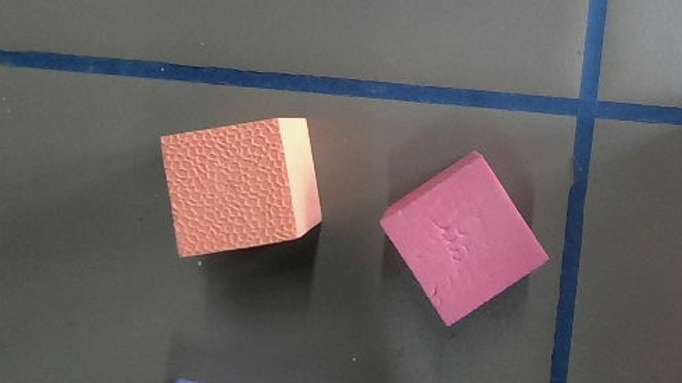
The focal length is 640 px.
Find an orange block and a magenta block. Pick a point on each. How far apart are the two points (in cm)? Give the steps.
Orange block: at (239, 186), depth ≈ 31.1 cm
Magenta block: at (463, 236), depth ≈ 31.3 cm
Gap in the image plane ≈ 11.1 cm
Depth gap = 31.3 - 31.1 = 0.2 cm
Distance = √(gap in the image plane² + depth gap²) = √(11.1² + 0.2²) = 11.1 cm
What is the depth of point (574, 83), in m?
0.366
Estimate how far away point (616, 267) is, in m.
0.369
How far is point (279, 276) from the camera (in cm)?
37.4
